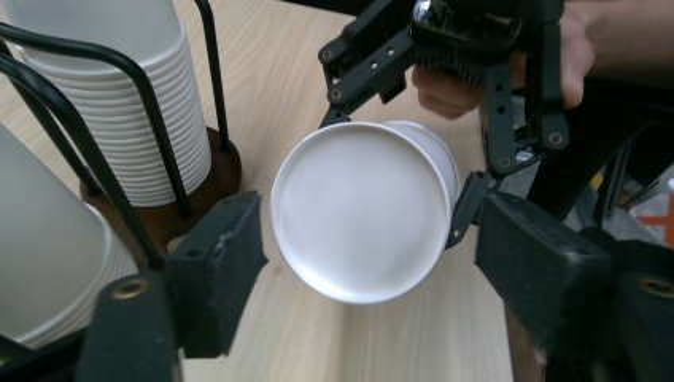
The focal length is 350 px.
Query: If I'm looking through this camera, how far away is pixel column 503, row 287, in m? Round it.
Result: That's 0.09 meters.
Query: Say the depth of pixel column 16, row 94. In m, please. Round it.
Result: Roughly 0.29 meters.
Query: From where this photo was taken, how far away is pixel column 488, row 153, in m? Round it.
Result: The camera is 0.15 meters from pixel column 488, row 153.
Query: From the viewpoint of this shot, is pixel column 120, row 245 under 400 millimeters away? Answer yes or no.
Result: Yes
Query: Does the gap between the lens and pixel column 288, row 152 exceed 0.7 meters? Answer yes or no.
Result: No
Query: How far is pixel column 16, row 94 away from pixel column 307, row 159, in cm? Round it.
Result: Somewhere around 33 centimeters.
